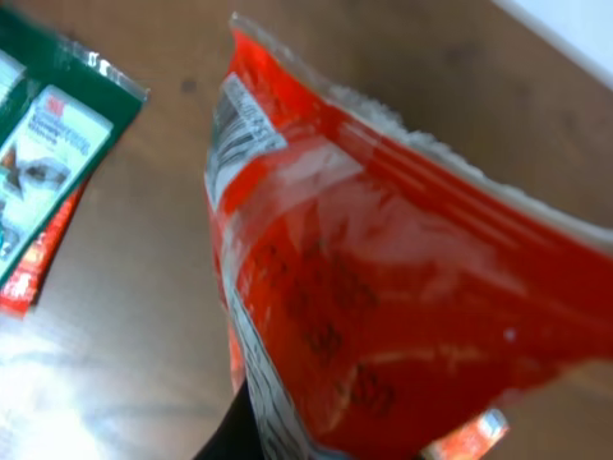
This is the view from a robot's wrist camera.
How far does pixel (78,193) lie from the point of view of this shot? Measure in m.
0.35
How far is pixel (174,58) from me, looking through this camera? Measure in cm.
38
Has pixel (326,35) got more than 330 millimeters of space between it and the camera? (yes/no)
yes
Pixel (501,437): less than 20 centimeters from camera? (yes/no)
no
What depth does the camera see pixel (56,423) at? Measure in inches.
14
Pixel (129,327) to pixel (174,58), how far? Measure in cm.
25
